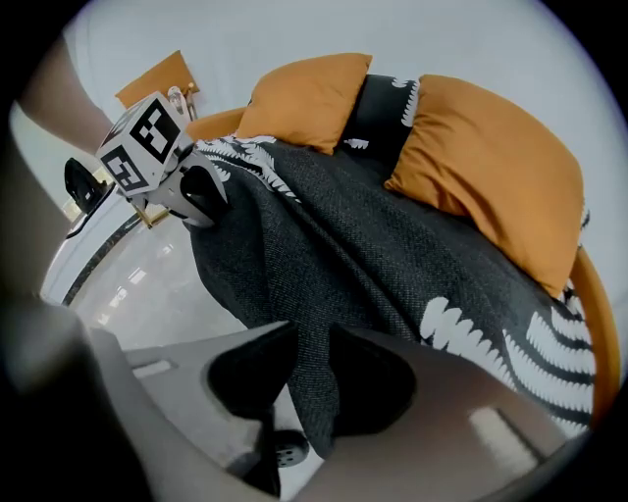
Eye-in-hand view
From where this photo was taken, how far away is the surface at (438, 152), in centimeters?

I'd estimate 20.6 cm.

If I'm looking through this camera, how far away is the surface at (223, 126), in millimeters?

Somewhere near 605 mm.

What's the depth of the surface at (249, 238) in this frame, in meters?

Looks like 0.208 m.

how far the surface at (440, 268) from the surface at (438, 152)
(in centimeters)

~24.8 cm

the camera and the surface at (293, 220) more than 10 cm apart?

yes

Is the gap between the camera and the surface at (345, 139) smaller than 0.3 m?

no

